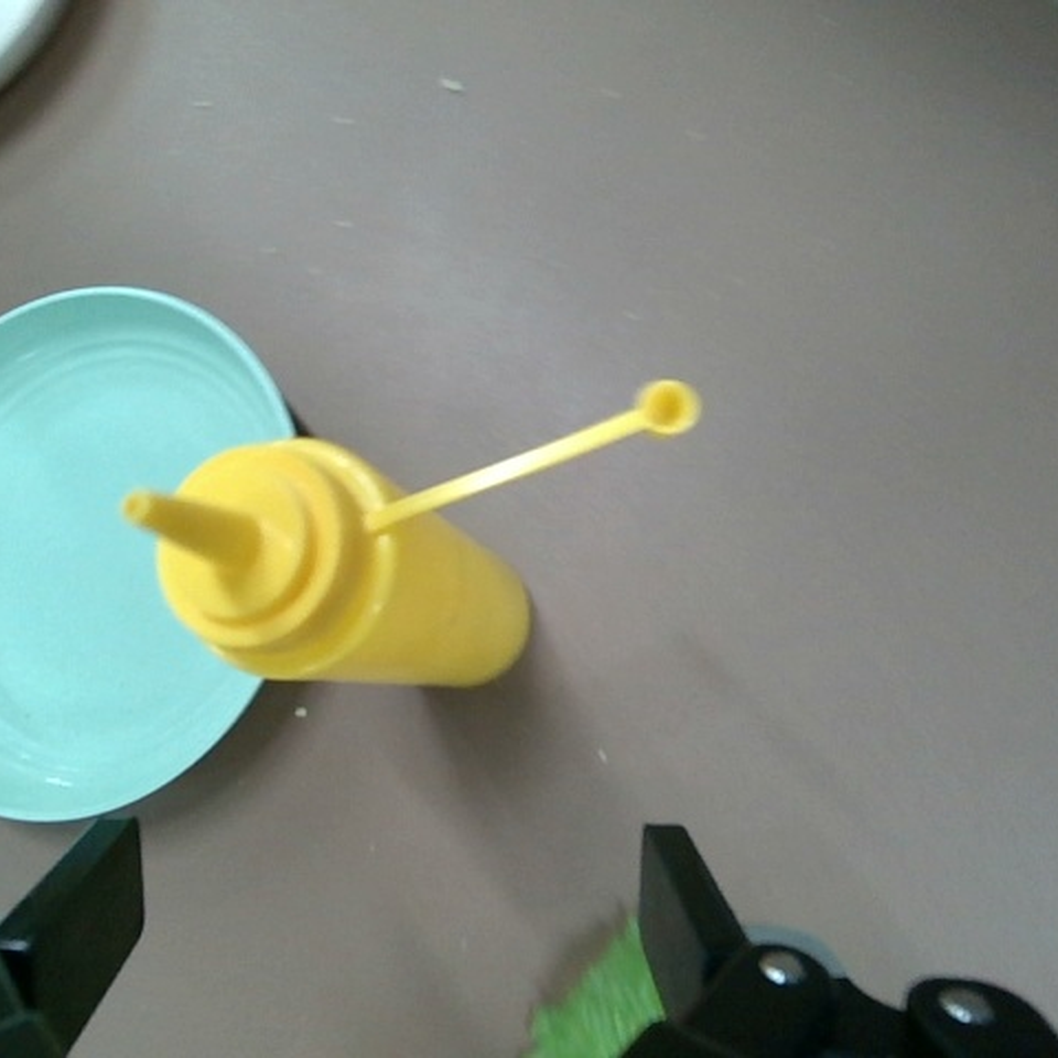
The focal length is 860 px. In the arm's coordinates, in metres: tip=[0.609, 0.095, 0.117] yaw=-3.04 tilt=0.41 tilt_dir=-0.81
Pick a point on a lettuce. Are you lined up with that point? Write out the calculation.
Lettuce: pixel (600, 1019)
Going straight down, the gripper lands at: (516, 786)
Offset right in the image ≈ 0.026 m
Offset up in the image ≈ -0.064 m
Image right, in the arm's axes = (cos(yaw), sin(yaw)) = (cos(-3.04), sin(-3.04)) = (-0.995, -0.101)
Image up, in the arm's axes = (-sin(yaw), cos(yaw)) = (0.101, -0.995)
Move = offset right * image right + offset up * image up = 0.026 * (-0.995, -0.101) + (-0.064) * (0.101, -0.995) = (-0.032, 0.061) m
Target = tip + move = (0.609, 0.095) + (-0.032, 0.061) = (0.577, 0.156) m
Length of the move = sqrt((-0.032)^2 + 0.061^2) = 0.069 m
Lined up (within 0.02 m)? 0.069 >= 0.02, so no
